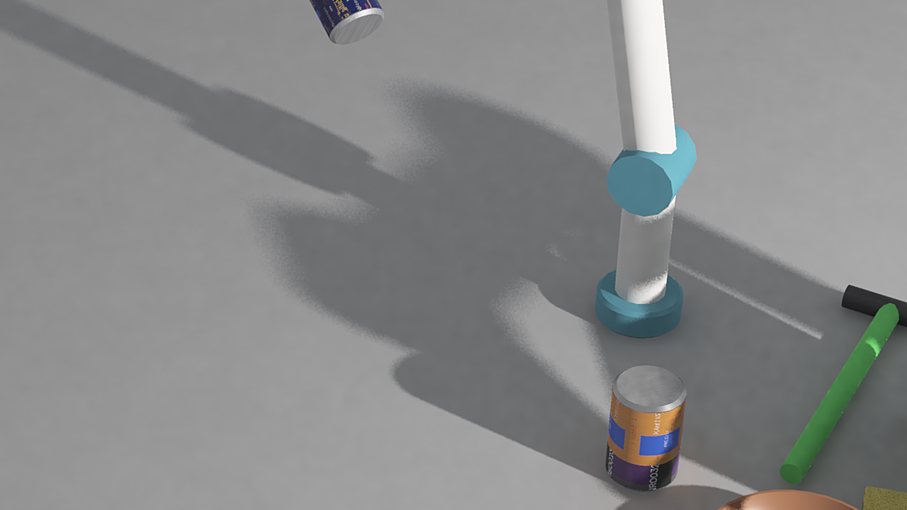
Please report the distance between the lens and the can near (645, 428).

199cm

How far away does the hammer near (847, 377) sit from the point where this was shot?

216cm

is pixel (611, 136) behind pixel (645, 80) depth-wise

Yep

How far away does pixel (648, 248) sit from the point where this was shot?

220cm

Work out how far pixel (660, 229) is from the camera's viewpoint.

219cm

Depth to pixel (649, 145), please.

213cm

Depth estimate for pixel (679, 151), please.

216cm

